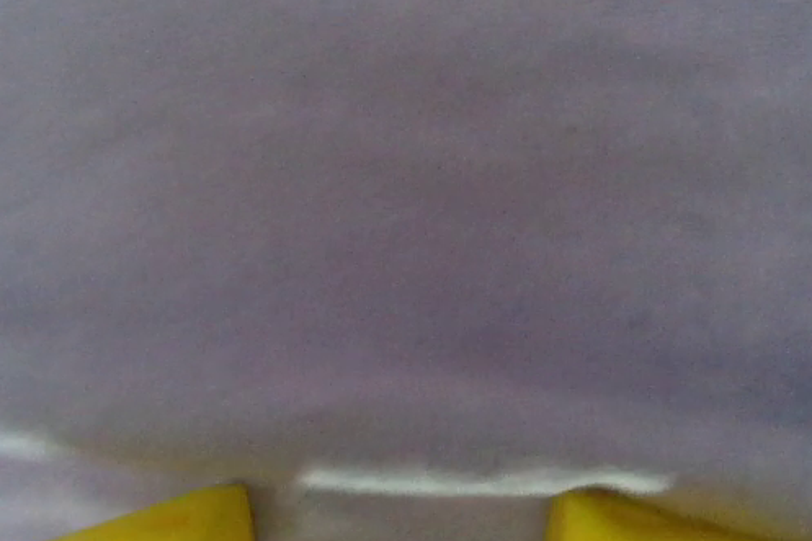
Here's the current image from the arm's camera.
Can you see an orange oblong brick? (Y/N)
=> N
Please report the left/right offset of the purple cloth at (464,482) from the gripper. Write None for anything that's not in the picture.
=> 9 millimeters to the right
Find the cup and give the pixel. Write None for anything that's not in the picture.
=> None
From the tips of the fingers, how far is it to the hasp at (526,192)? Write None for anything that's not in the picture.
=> None
